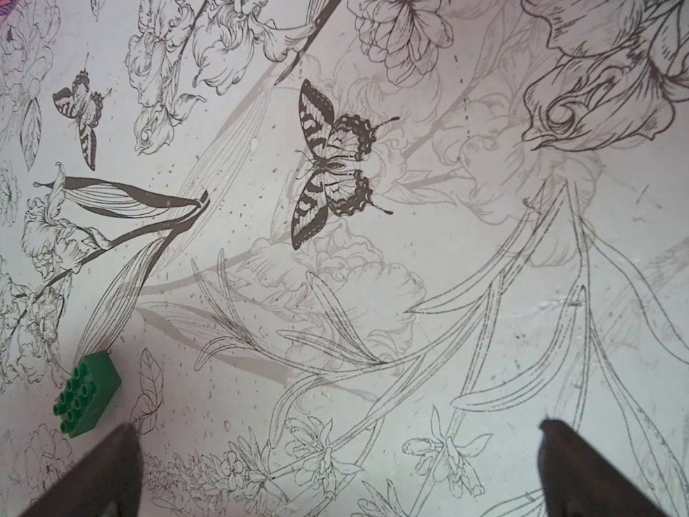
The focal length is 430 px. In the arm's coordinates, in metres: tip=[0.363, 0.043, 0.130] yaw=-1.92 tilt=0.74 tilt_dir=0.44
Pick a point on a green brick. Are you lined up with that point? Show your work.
Green brick: at (91, 388)
Going straight down, the gripper lands at: (484, 331)
Gap right in the image ≈ -0.293 m
Gap up in the image ≈ -0.078 m
Image right, in the arm's axes = (cos(yaw), sin(yaw)) = (cos(-1.92), sin(-1.92)) = (-0.342, -0.940)
Image up, in the arm's axes = (-sin(yaw), cos(yaw)) = (0.940, -0.342)
Move = gap right · image right + gap up · image up = -0.293 · (-0.342, -0.940) + (-0.078) · (0.940, -0.342) = (0.027, 0.302) m
Target = tip + move = (0.363, 0.043) + (0.027, 0.302) = (0.390, 0.345) m
Distance to move = √(0.027² + 0.302²) = 0.303 m
Lined up (within 0.02 m)? 0.303 ≥ 0.02, so no
